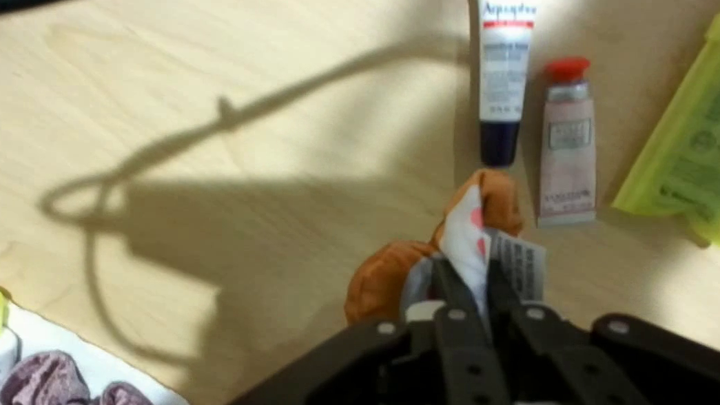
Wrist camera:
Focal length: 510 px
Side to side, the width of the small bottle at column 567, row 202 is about 2 centimetres.
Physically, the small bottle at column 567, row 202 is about 8 centimetres in length.
